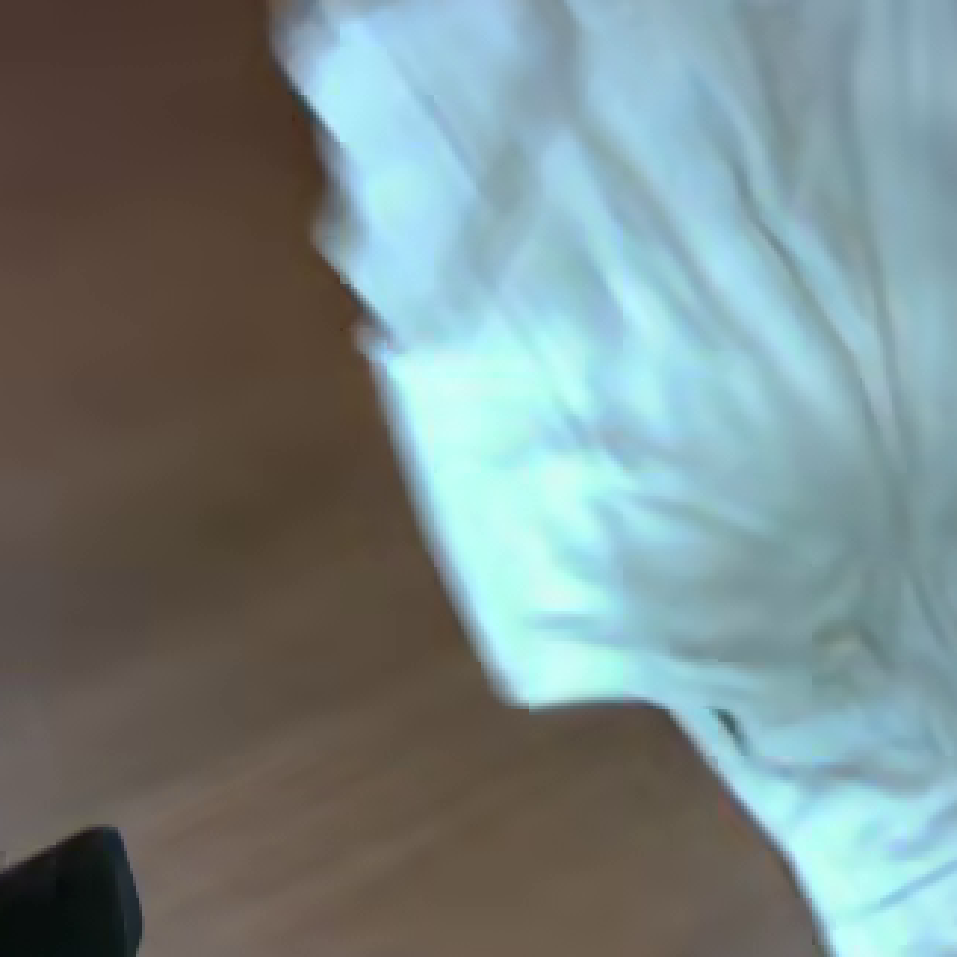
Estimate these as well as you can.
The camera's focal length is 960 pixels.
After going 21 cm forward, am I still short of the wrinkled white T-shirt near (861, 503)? No
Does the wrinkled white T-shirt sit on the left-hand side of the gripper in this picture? No
